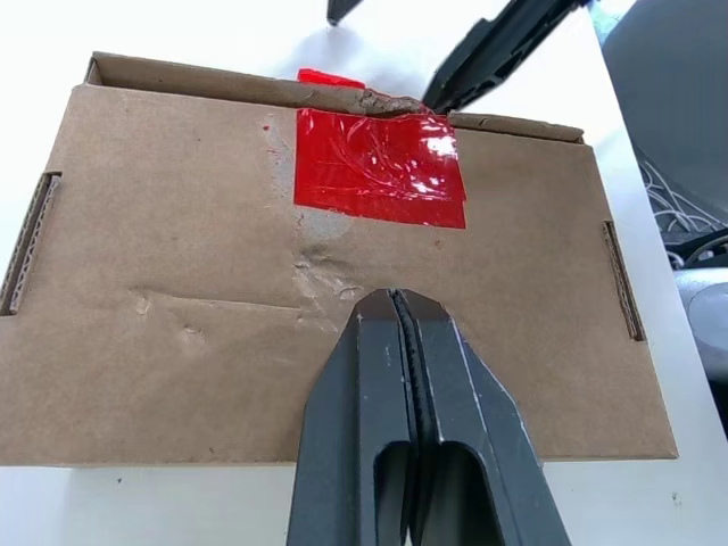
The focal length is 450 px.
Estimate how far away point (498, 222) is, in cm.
12.2
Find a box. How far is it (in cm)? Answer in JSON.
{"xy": [340, 297], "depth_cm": 10.5}
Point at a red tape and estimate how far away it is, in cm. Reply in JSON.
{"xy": [379, 171], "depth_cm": 12.3}
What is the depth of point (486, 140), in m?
0.13
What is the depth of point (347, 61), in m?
0.20
